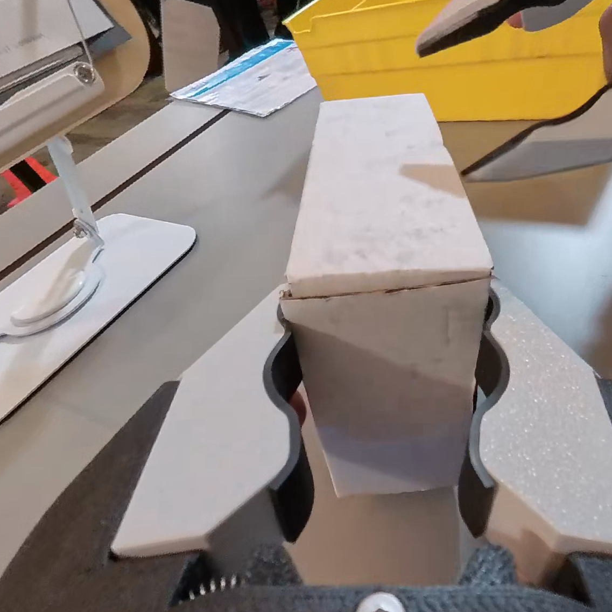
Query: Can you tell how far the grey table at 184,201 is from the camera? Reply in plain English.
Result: Its depth is about 48.6cm.
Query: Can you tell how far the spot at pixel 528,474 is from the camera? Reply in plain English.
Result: Its depth is about 6.4cm.
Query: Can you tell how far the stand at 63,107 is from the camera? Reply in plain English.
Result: Its depth is about 31.1cm.
